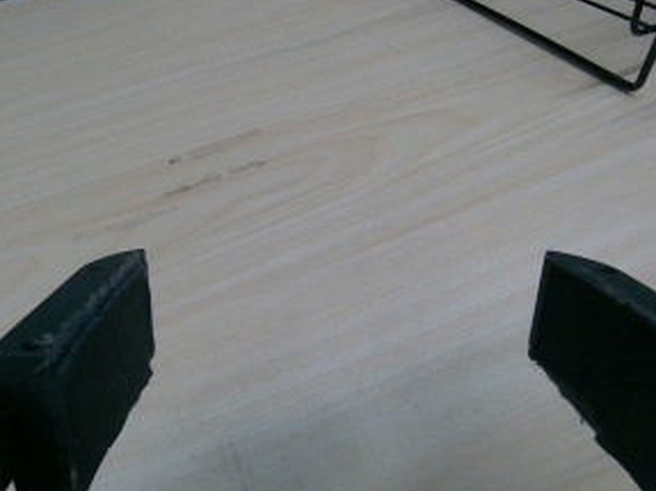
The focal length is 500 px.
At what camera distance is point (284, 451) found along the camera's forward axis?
15.8cm

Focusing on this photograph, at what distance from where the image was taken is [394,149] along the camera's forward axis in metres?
0.25

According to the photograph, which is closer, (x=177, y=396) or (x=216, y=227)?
(x=177, y=396)

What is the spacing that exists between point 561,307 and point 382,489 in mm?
88

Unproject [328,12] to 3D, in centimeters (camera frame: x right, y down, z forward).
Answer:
(0.0, -16.7, 35.5)

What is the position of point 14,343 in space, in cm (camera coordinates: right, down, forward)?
(-4.3, 1.3, 6.5)

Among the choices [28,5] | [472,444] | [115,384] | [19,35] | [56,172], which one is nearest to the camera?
[115,384]

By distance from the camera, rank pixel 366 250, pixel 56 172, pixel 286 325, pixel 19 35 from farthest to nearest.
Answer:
pixel 19 35 → pixel 56 172 → pixel 366 250 → pixel 286 325

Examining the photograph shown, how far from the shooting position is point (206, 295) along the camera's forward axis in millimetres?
201

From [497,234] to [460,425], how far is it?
0.279 ft

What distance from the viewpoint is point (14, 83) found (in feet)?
1.07

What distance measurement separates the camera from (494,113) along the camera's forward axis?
0.869ft

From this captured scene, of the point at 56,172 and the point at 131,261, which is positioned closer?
the point at 131,261

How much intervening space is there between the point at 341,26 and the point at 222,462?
0.29 meters

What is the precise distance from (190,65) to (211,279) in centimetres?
18.3

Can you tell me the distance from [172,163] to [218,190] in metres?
0.04

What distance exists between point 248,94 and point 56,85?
137 mm

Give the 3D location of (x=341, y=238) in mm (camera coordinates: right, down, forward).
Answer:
(6, -3, 215)

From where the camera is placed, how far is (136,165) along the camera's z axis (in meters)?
0.26

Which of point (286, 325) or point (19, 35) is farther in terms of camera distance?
point (19, 35)

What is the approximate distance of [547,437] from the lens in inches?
6.17

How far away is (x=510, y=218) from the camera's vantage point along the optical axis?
216 millimetres

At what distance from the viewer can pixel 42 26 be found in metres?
0.38
